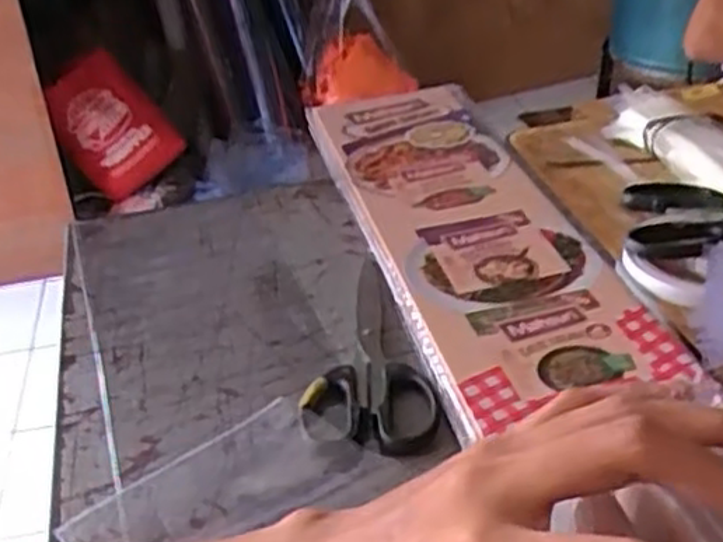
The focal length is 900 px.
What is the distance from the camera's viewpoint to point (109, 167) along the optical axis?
8.287 ft

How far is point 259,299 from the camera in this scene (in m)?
0.626

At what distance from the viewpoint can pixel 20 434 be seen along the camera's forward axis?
191.4 cm

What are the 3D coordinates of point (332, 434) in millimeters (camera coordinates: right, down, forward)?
(-15, 87, 473)

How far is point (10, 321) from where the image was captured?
2.174 m

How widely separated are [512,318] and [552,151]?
235 mm

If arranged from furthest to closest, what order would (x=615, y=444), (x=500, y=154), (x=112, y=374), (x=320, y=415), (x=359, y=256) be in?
(x=500, y=154), (x=359, y=256), (x=112, y=374), (x=320, y=415), (x=615, y=444)

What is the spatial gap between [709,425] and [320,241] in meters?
0.467

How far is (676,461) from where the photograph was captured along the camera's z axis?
0.219 m

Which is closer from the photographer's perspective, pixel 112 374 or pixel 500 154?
pixel 112 374

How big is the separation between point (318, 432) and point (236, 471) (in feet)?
0.158

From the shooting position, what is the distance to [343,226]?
0.693 meters

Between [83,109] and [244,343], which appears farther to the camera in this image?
[83,109]

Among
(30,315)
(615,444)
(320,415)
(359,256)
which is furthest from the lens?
(30,315)

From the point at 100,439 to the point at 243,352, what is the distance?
108 mm

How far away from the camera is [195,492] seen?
18.13 inches

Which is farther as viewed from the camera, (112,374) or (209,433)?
(112,374)

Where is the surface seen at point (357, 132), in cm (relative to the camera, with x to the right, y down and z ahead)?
(-0.3, -12.0, 81.0)

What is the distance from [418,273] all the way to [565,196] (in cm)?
15.3

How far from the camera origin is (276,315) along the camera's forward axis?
599mm

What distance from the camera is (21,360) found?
206.2cm

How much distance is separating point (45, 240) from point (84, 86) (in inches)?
23.22

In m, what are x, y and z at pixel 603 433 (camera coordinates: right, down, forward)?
(0.061, 0.041, 0.224)
